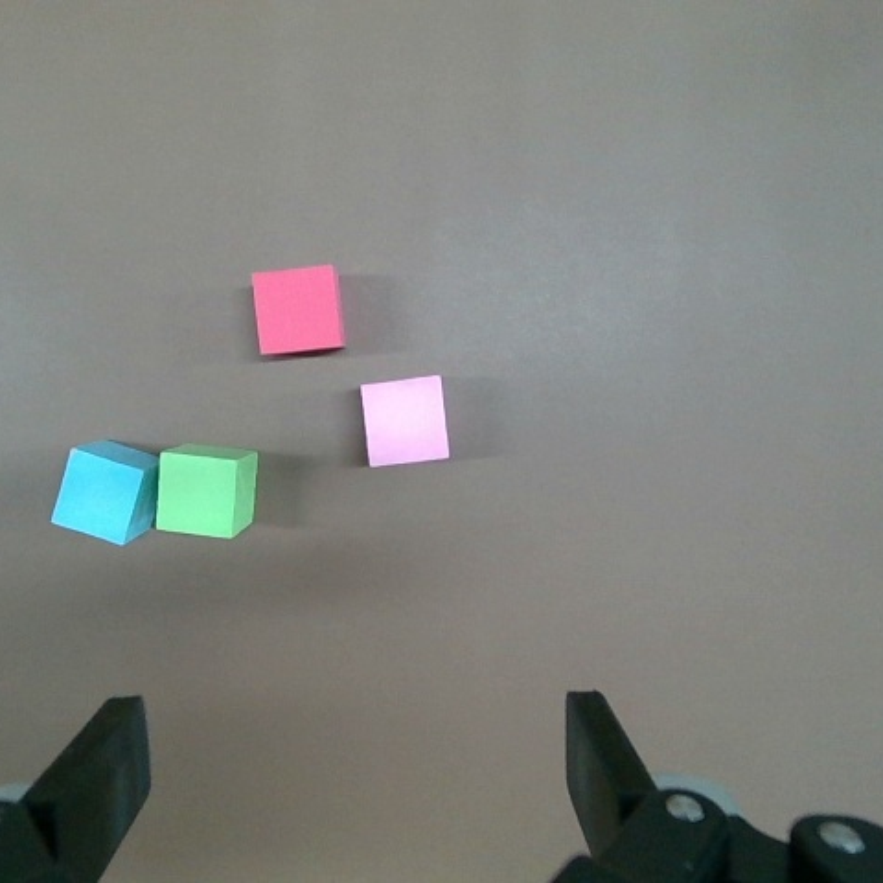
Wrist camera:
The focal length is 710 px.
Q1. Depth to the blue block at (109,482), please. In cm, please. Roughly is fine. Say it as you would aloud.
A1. Fifty-three centimetres.

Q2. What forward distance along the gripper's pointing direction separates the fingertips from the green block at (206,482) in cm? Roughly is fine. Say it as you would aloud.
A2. Thirty-seven centimetres.

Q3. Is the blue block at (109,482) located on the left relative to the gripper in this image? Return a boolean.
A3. True

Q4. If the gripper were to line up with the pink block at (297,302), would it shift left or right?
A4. Left.

